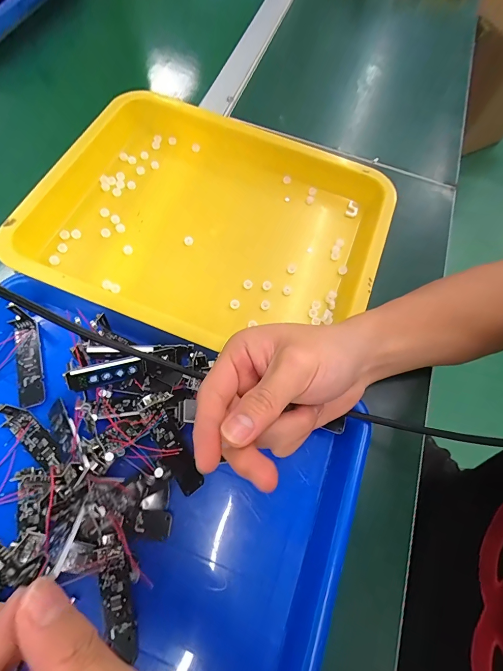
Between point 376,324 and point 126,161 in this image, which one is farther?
point 126,161

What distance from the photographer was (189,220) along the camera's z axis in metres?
0.357

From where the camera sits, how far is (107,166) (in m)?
0.364

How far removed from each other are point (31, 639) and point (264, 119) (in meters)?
1.410

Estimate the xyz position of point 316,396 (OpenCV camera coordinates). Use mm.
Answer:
(37, 35, 187)

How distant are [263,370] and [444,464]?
42.7 centimetres

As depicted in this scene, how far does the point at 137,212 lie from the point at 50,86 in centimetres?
40.7

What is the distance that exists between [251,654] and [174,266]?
31.6 cm

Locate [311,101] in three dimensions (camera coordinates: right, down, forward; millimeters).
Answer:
(182, -711, 1029)

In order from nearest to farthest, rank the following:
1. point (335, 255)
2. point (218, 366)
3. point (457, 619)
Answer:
point (218, 366) → point (335, 255) → point (457, 619)

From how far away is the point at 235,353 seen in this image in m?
0.192

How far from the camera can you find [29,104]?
543 millimetres

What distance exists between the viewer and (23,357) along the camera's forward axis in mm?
272

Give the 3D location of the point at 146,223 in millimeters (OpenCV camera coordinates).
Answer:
(-109, -116, 345)

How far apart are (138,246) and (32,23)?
0.459 metres

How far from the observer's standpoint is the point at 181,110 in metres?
0.376

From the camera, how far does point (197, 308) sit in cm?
31.6

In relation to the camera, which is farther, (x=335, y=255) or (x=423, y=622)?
(x=423, y=622)

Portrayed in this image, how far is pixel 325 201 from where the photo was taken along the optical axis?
1.258 feet

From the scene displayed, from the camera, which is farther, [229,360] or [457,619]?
[457,619]

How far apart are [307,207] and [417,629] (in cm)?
53.0

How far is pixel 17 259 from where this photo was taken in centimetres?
28.3

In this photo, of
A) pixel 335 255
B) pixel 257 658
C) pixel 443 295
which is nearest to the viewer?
pixel 257 658
